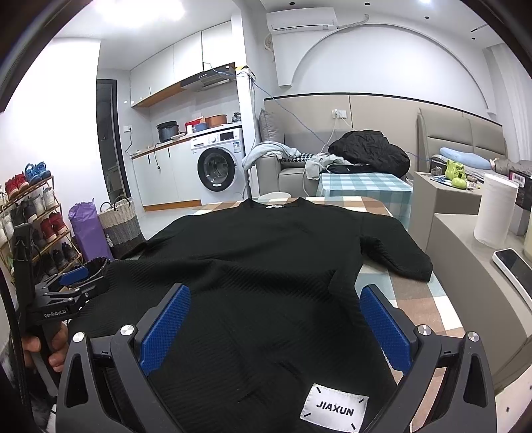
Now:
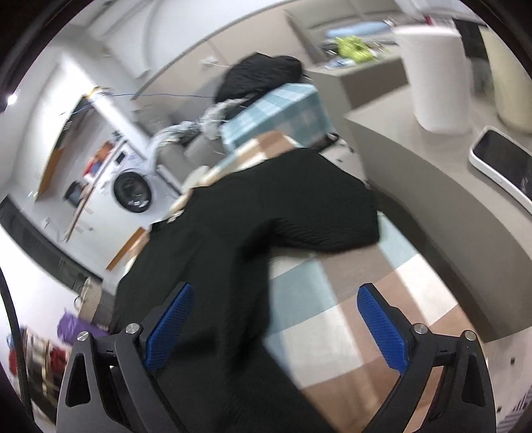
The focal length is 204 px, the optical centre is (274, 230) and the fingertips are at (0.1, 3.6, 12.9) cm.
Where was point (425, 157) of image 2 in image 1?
[470, 249]
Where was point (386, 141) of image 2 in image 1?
[453, 236]
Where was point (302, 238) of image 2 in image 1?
[390, 259]
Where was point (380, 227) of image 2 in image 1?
[430, 276]
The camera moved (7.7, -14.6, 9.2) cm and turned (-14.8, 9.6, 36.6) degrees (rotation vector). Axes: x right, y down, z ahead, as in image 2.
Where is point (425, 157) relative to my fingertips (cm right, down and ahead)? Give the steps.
In image 1: (470, 249)
Lens distortion: too large to triangulate
Depth by eye ≈ 15.6 cm
Right of the camera ≈ 15.5 cm
Down from the camera ≈ -7.6 cm
Offset = (right, down, depth) − fingertips = (15.5, -7.6, 15.6) − (0.1, 3.6, 12.9) = (15.4, -11.2, 2.7) cm
Between the fingers? no
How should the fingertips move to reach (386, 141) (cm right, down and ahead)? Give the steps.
In image 1: (453, 236)
Lens distortion: too large to triangulate
Depth by eye ≈ 21.2 cm
Right of the camera ≈ 14.3 cm
Down from the camera ≈ -11.4 cm
Offset = (right, down, depth) − fingertips = (14.3, -11.4, 21.2) − (0.1, 3.6, 12.9) = (14.2, -15.0, 8.3) cm
Between the fingers? no
